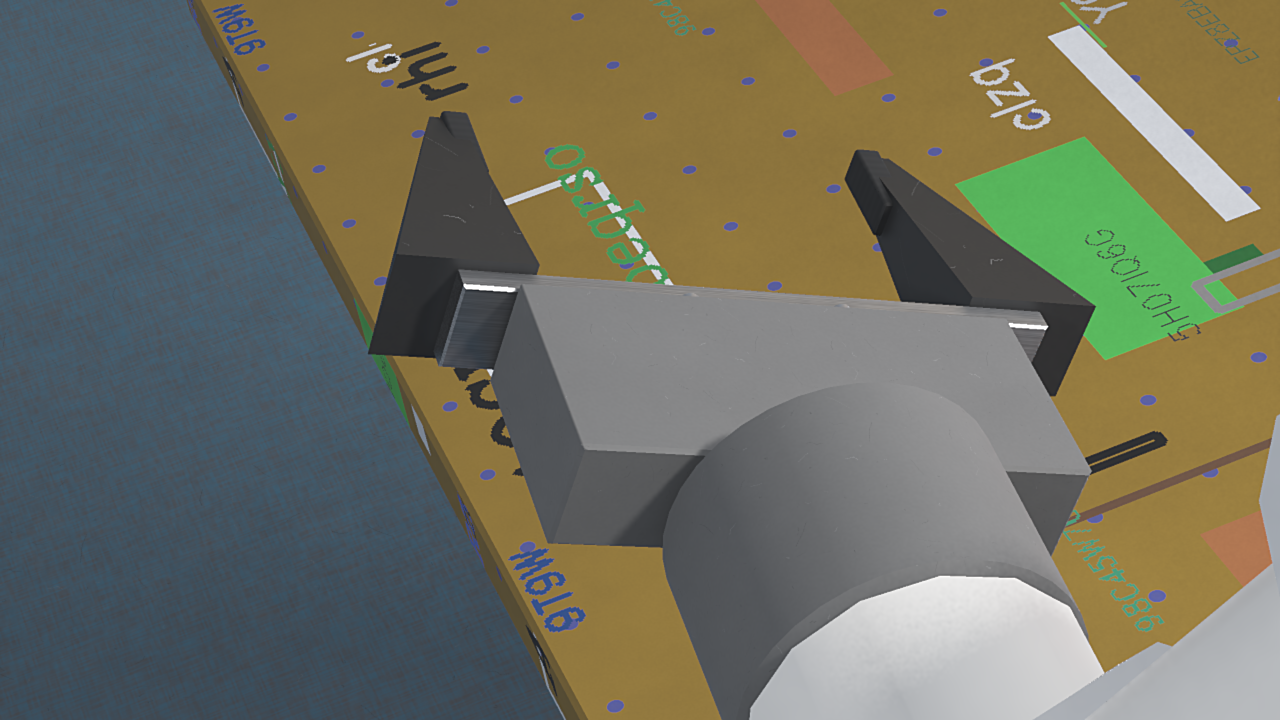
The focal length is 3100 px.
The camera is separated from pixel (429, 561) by 231.0 cm.
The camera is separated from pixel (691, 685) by 98.6 cm.
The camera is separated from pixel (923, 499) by 55.6 cm.
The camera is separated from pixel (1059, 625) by 54.4 cm.
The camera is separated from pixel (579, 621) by 101.6 cm.
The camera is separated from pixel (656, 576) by 102.7 cm.
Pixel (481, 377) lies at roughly 112.2 cm from the camera.
